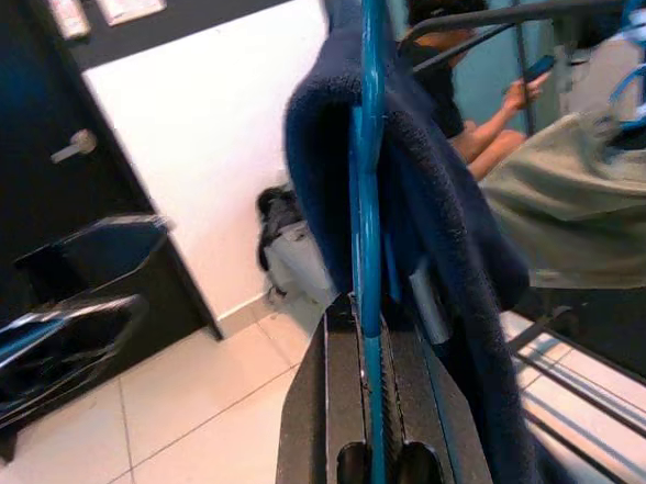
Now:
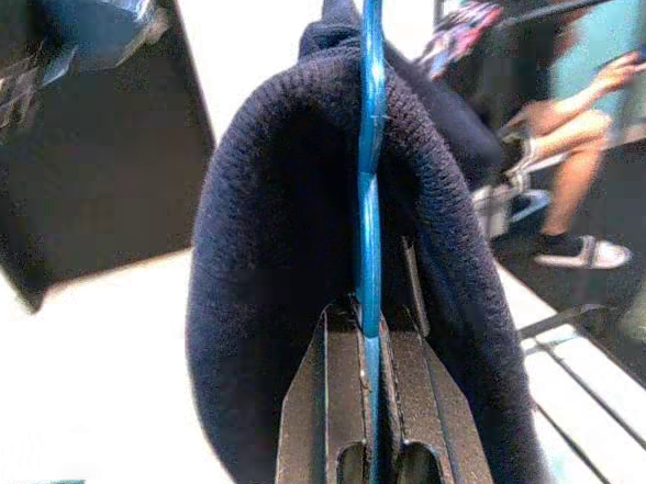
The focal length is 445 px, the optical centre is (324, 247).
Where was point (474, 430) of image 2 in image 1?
on the gripper
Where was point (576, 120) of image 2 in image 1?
[494, 142]
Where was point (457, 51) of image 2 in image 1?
hidden
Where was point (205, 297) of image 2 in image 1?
moved
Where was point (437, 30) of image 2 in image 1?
hidden
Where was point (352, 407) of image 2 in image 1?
on the gripper
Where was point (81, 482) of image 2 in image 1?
out of view
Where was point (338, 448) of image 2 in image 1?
on the gripper
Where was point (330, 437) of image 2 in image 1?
on the gripper
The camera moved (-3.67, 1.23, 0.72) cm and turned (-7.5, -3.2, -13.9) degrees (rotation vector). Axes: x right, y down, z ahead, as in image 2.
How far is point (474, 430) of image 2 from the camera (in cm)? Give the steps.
Same point in image 1: it moves with the camera, so can't triangulate
Depth: about 6.7 cm
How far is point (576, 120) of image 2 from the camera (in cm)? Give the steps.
Same point in image 1: (494, 142)
Lens distortion: small
Corrected for the turn = (494, 142) rotated by (7.5, 3.2, 13.9) degrees = (558, 126)
Shift in x = 558 - 576 = -18 px
Pixels from centre = 558 - 324 = 234 px
Depth = (focal length * move right - pixels from centre * move ahead) / shift = (445 * (-3.67) - 234 * 0.72) / (-18) = (-1633.15 - 168.48) / (-18) = -1801.63 / (-18) = 100.1 cm
